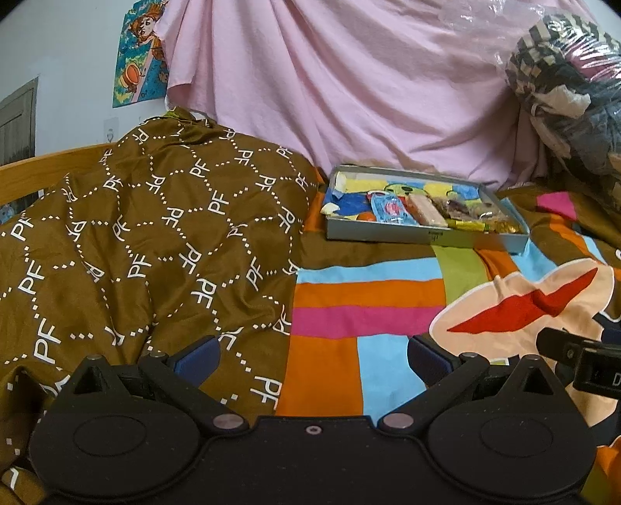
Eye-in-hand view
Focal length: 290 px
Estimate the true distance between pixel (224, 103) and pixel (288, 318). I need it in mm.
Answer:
489mm.
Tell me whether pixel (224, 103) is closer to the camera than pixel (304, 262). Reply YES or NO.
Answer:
NO.
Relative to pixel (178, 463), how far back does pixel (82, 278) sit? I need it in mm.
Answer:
155mm.
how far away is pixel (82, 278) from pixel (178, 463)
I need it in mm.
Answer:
238mm.
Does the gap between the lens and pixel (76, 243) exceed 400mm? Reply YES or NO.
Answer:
NO.
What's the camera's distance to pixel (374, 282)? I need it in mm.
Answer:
361mm.
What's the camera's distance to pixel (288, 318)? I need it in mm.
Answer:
322mm.
